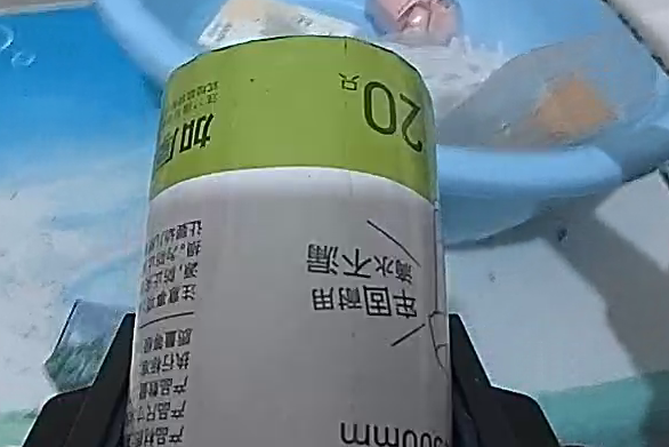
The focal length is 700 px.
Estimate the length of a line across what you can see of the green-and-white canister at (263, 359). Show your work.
Real size ≈ 4.2 cm
Edge pixels: (134, 356), (447, 365)
Size in the image = √((447 − 134)² + (365 − 356)²) = 313 px
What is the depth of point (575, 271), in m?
0.275
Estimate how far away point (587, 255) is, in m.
0.281
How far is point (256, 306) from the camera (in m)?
0.084
